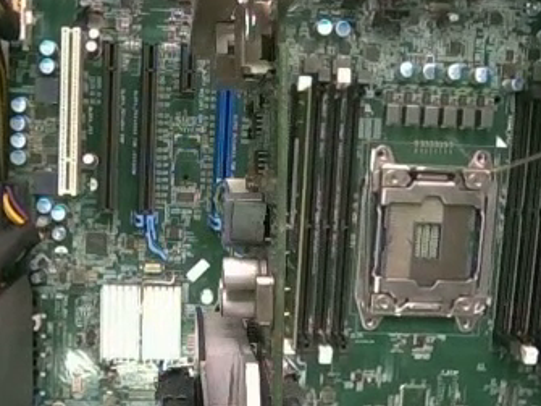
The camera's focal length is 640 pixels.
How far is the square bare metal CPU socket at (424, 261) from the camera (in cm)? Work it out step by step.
True span ~ 8.3 cm
Opposite edges: (421, 316), (431, 167)
Span in the image = sqrt((431 - 421)**2 + (316 - 167)**2) = 149 px
Depth = focal length * true span / span in the image = 640 * 8.3 / 149 = 35.7 cm
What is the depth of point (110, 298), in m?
0.346
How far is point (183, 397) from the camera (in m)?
0.137
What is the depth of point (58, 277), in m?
0.347
